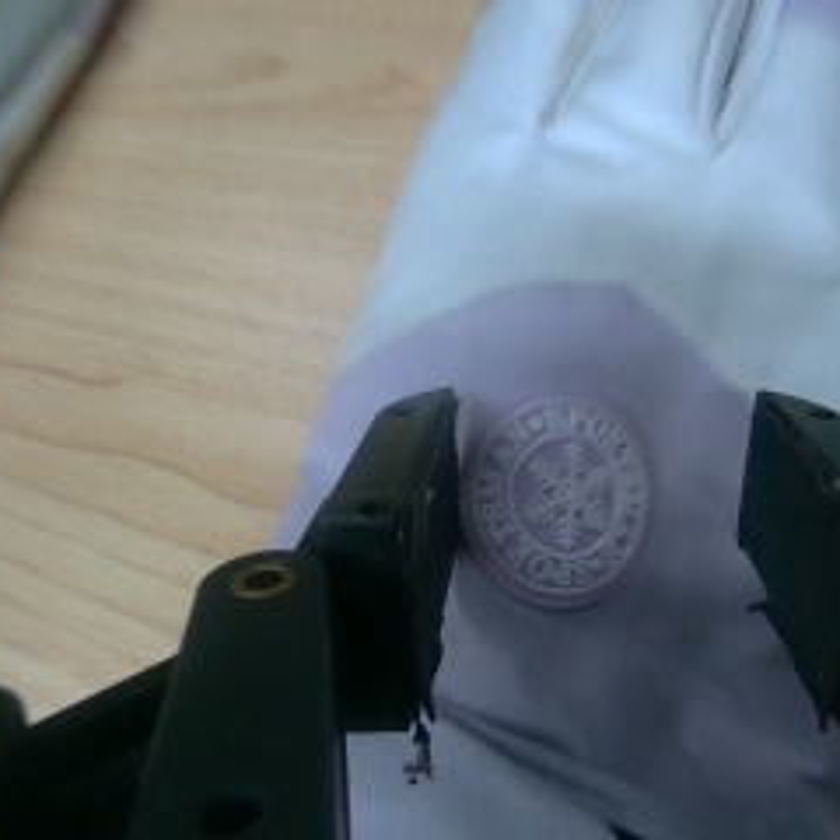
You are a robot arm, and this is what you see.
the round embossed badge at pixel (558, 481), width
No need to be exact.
Approx. 2 centimetres
